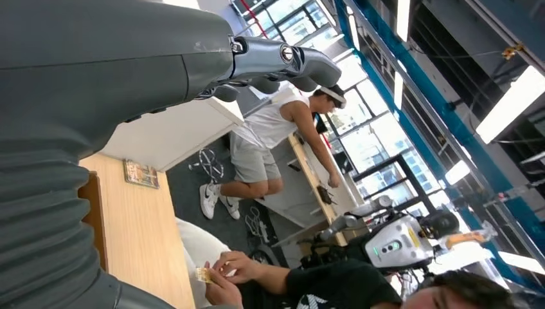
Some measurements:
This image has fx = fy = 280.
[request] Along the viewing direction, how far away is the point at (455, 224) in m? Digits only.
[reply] 1.76
